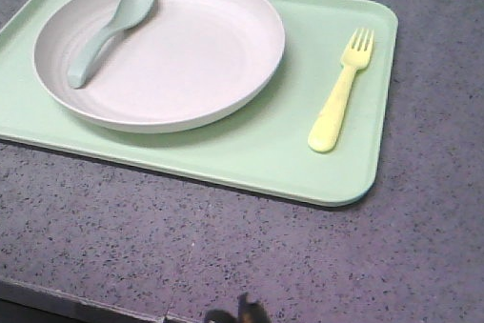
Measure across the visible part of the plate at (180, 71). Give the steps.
Physical size ≈ 20.9 cm
Opposite edges: (33, 65), (277, 65)
Apparent size = 277 - 33 = 244 px
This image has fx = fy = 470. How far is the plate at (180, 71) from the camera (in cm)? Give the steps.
Depth = focal length · physical size / apparent size = 470 · 20.9 / 244 = 40.3 cm
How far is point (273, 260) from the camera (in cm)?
32.4
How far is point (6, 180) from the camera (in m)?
0.372
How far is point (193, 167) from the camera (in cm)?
37.2
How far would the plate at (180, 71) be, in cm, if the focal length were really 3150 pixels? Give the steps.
Depth = focal length · physical size / apparent size = 3150 · 20.9 / 244 = 269.8 cm
